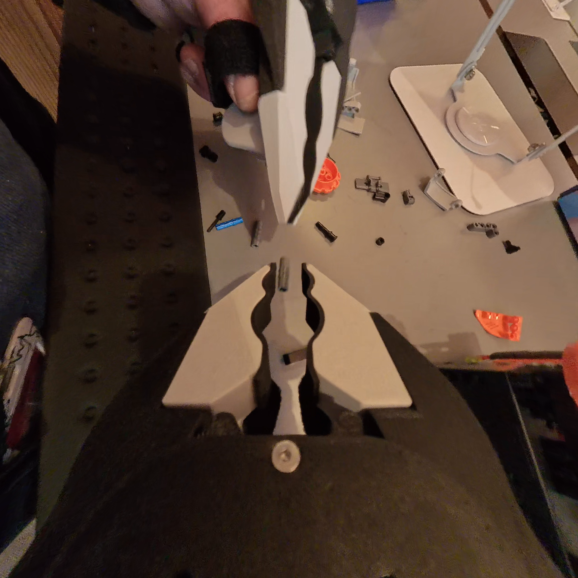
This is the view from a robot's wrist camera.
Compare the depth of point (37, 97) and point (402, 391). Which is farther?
Farther: point (37, 97)
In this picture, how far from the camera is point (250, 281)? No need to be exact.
4 inches from the camera.
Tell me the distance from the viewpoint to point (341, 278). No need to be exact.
Estimated at 9 inches.
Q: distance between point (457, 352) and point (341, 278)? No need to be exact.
About 5 inches apart.
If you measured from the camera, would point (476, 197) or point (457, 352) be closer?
The closer one is point (457, 352).
